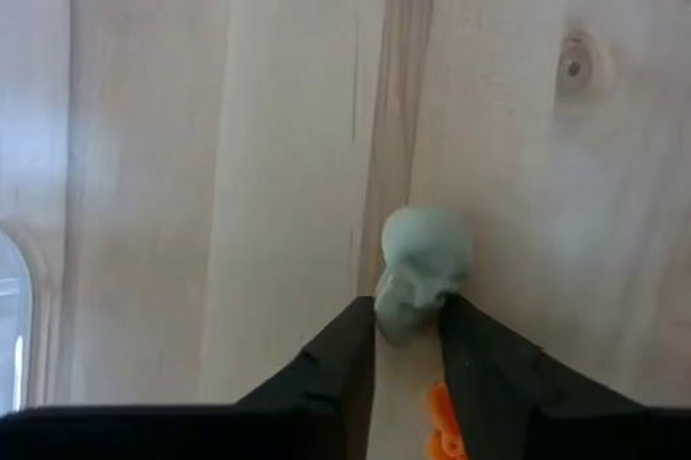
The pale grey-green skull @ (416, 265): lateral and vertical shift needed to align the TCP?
Right by 0.001 metres and up by 0.016 metres
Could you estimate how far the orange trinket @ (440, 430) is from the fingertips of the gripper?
0.030 metres
